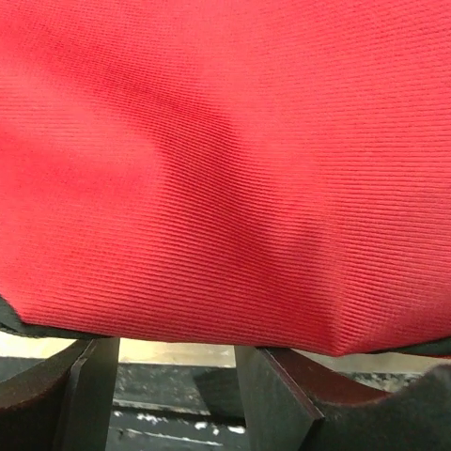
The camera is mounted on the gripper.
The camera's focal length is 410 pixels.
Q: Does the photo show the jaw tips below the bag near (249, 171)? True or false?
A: True
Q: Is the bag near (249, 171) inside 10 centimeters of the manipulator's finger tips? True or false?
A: True
